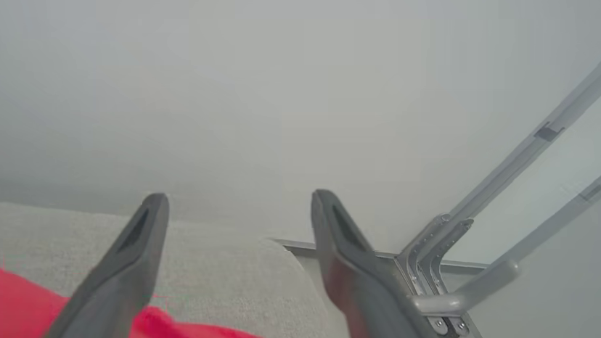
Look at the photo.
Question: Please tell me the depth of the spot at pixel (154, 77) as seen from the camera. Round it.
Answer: 41 cm

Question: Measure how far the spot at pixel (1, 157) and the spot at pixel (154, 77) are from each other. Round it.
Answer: 25 cm

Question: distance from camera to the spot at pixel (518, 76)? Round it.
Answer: 59 cm

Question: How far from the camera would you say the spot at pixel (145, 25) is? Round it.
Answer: 37 cm

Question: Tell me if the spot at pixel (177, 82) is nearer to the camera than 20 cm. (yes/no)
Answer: no

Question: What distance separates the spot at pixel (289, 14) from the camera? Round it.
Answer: 41 cm

